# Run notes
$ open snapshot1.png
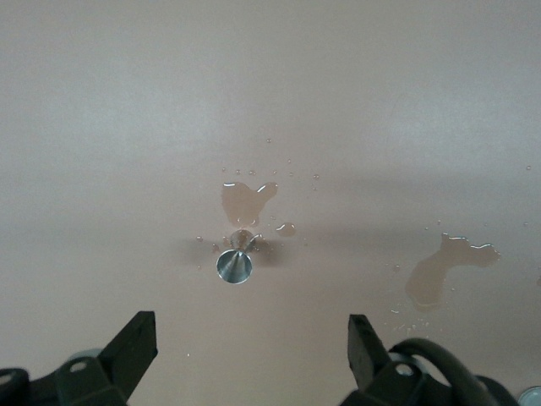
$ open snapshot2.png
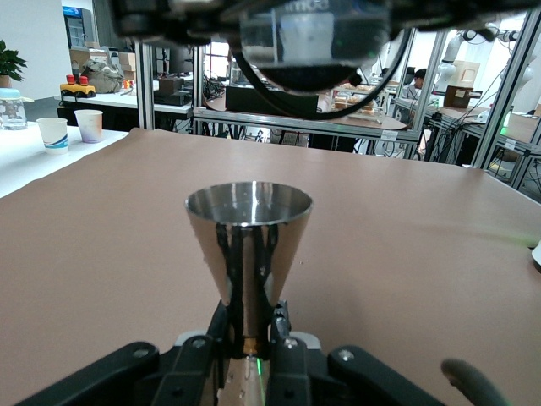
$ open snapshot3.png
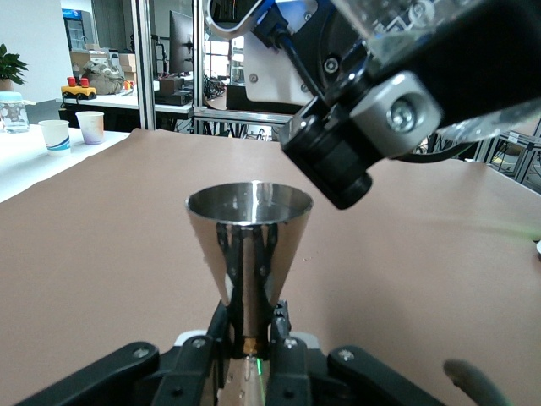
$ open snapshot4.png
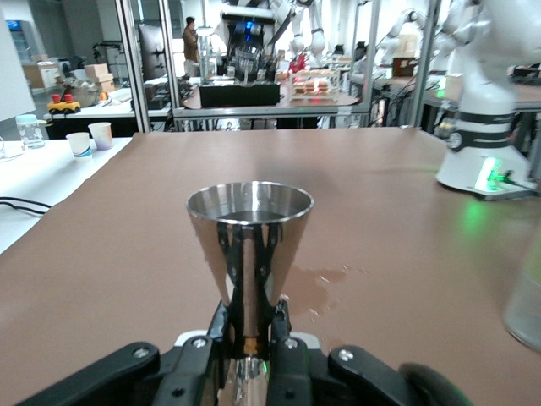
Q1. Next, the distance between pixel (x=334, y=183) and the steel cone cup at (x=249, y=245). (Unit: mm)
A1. approx. 781 millimeters

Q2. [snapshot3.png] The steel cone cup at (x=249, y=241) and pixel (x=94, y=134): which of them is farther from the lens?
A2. pixel (x=94, y=134)

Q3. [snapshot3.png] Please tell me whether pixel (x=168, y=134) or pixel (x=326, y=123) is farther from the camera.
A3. pixel (x=168, y=134)

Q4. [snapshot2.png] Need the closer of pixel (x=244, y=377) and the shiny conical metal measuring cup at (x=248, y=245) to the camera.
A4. the shiny conical metal measuring cup at (x=248, y=245)

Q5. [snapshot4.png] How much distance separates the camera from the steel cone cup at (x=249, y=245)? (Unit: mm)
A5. approx. 102 millimeters

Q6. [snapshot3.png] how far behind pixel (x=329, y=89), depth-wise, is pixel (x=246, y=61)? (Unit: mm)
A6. approx. 88 millimeters

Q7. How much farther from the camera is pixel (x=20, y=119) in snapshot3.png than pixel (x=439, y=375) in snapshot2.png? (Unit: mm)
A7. 712 millimeters

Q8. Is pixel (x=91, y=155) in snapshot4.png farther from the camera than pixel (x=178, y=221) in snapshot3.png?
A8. yes

